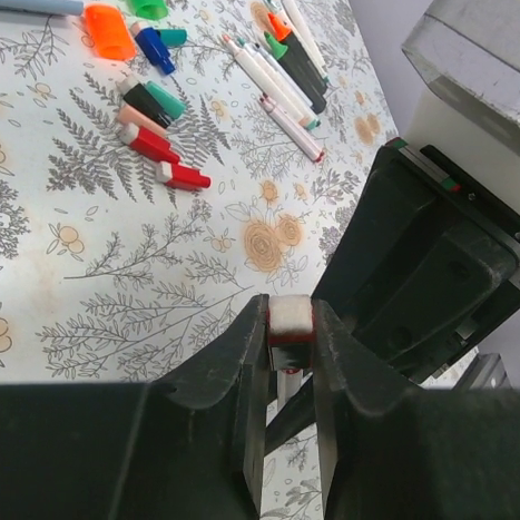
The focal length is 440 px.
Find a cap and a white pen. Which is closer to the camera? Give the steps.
Cap: at (107, 29), depth ≈ 28.8 cm
White pen: at (300, 136), depth ≈ 43.1 cm
Compare the depths: 28.8 < 43.1
Answer: cap
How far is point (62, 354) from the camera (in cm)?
22.2
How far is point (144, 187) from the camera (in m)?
0.288
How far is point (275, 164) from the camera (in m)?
0.403
